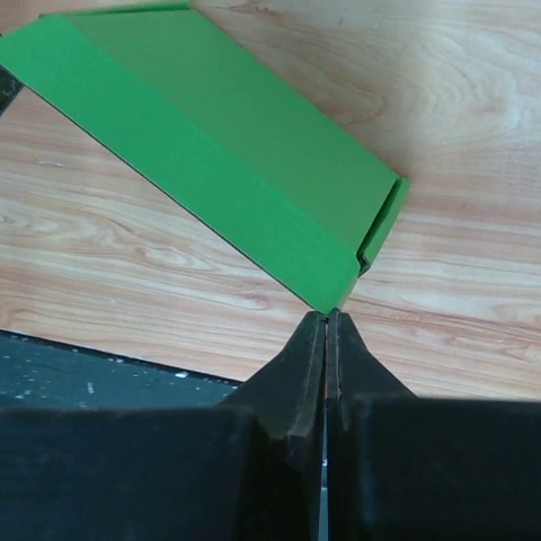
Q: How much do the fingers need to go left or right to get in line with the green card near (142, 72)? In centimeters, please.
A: left by 5.2
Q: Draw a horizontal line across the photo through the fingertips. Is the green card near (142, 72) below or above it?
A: above
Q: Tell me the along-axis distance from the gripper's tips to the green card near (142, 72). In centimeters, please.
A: 6.3
